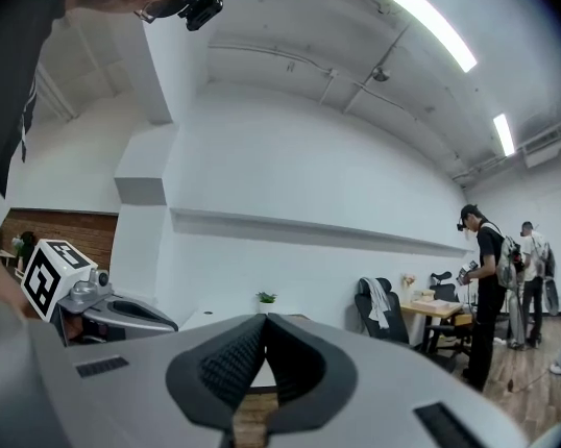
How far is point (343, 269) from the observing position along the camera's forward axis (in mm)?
1413

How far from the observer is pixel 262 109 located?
4.841 ft

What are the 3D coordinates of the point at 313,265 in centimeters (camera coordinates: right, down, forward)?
(29.1, 35.8, 134.6)

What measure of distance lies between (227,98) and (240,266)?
1740mm

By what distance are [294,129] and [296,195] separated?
2.487ft

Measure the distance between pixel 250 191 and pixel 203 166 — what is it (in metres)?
0.440

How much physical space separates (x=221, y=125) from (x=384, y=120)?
2.293 m

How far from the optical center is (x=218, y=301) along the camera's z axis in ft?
3.492

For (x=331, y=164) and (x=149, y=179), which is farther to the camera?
(x=331, y=164)

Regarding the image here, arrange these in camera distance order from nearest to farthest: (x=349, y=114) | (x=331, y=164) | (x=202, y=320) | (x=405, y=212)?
(x=202, y=320) < (x=331, y=164) < (x=405, y=212) < (x=349, y=114)

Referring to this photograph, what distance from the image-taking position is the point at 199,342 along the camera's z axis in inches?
2.04

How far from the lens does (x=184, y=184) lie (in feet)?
3.497

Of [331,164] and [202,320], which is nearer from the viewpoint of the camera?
[202,320]

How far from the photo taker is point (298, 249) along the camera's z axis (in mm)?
1348

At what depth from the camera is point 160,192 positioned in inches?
35.56

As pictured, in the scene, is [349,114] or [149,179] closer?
[149,179]

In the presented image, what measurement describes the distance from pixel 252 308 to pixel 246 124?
1.652 metres

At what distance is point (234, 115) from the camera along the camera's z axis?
4.481ft

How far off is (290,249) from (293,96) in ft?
6.019

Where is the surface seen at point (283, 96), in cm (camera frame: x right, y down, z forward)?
(6.0, -153.8, 163.4)

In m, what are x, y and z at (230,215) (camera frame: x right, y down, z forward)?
(-0.376, -0.071, 1.161)

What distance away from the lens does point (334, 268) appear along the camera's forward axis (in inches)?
54.78

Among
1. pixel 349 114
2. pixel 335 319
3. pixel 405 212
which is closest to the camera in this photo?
pixel 335 319
